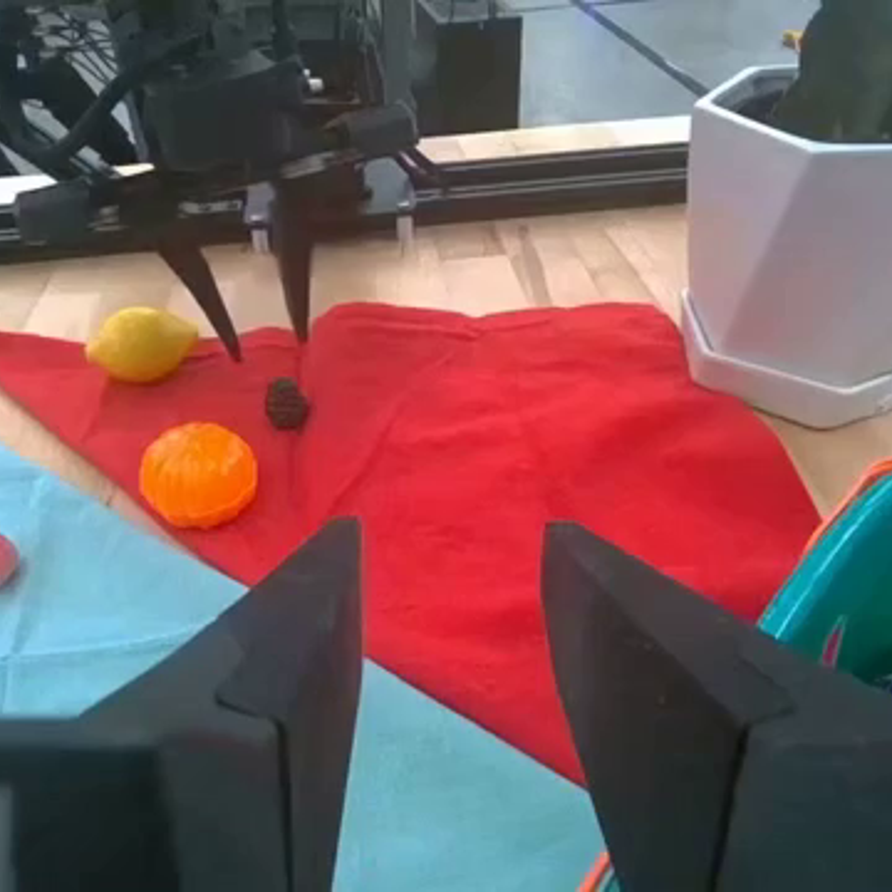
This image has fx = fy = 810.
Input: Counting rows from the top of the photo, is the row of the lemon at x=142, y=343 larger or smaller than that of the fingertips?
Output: Smaller.
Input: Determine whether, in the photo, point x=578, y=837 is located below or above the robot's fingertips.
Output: Below.
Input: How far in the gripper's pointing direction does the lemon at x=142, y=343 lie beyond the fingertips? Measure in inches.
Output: About 13.5 inches.
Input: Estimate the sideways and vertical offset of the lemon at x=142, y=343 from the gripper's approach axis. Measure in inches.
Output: Left: 5.5 inches, then down: 2.0 inches.
